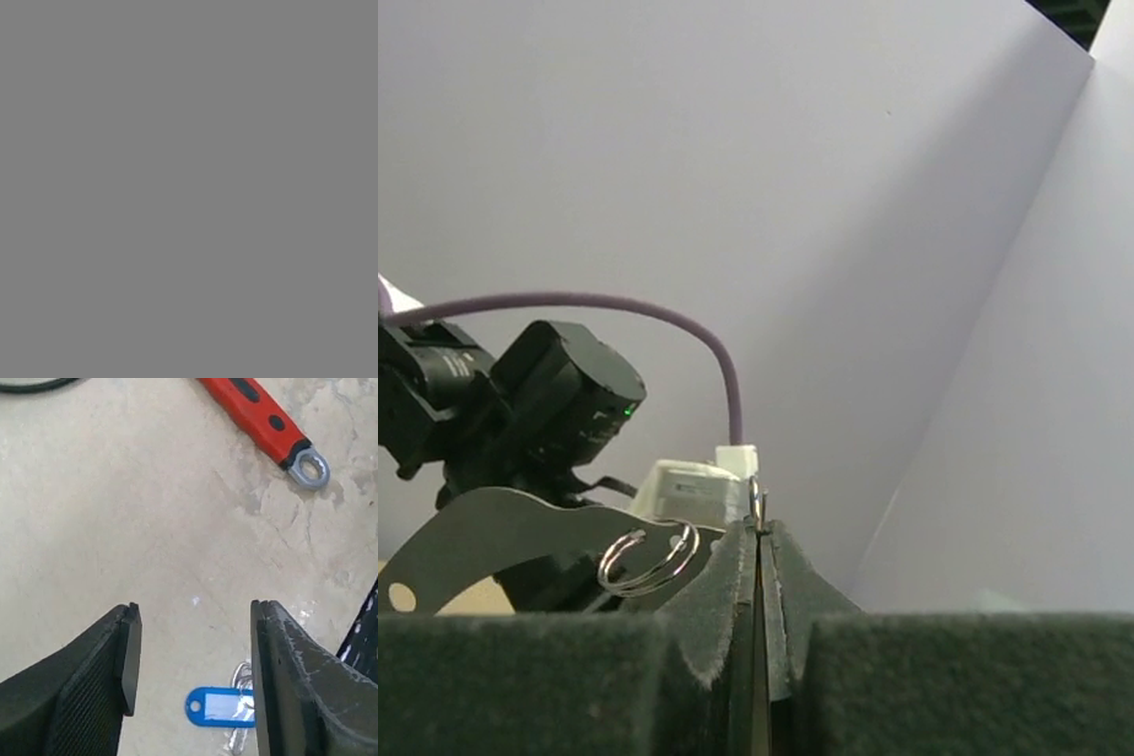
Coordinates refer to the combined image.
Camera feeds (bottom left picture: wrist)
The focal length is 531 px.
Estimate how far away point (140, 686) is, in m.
0.302
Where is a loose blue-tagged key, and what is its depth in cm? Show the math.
Position in the image: (215, 706)
Edges: (219, 727), (220, 688)
Size in pixels = √((220 − 219)² + (727 − 688)²) = 39 px
Physical size ≈ 2.2 cm
Depth = focal length × physical size ÷ size in pixels = 531 × 2.2 ÷ 39 = 30.0 cm
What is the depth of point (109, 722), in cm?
11.1
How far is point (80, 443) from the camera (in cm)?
34.1
